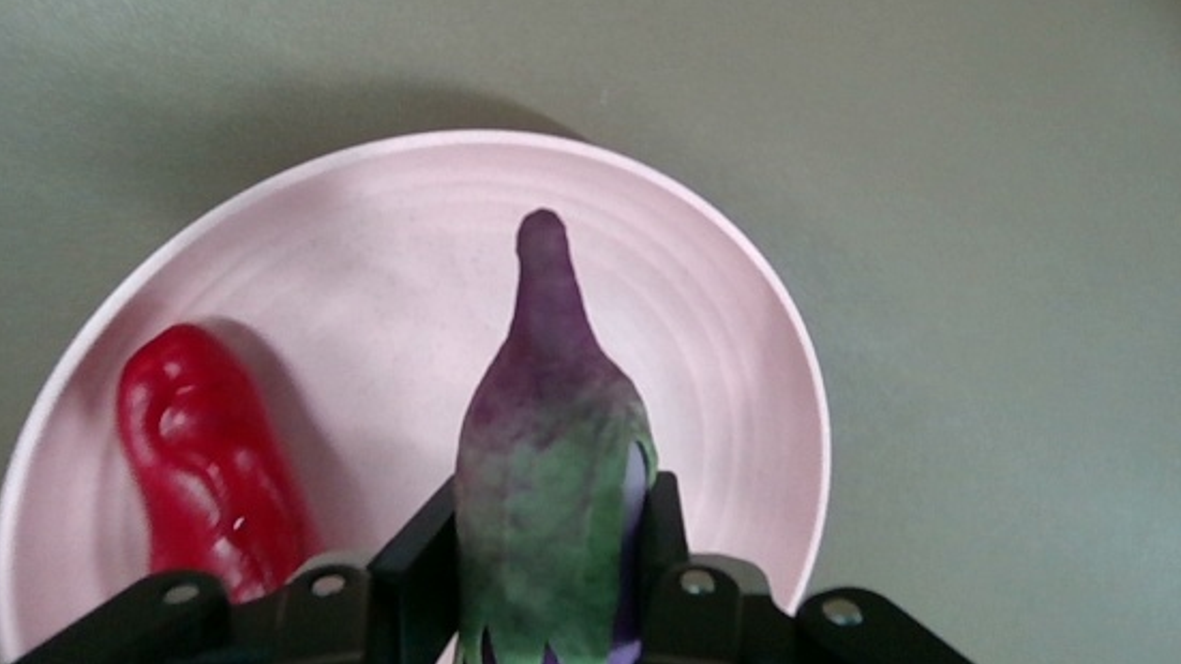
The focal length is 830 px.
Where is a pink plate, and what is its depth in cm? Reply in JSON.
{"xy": [354, 275], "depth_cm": 20.2}
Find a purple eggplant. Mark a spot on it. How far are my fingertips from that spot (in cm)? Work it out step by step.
Where the fingertips would meet: pixel (554, 550), depth ~ 16.4 cm
Purple eggplant: pixel (554, 450), depth ~ 12.7 cm
Forward = object depth - fingertip depth = 12.7 - 16.4 = -3.7 cm
Right of the fingertips ~ 0.2 cm
Down from the fingertips ~ -2.9 cm
Distance = sqrt(forward**2 + right**2 + down**2) = sqrt((-3.7)**2 + 0.2**2 + (-2.9)**2) = 4.7 cm
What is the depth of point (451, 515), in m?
0.14
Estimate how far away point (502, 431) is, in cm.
13.0
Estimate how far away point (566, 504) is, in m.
0.12
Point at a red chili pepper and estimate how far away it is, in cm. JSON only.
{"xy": [211, 472], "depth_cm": 17.4}
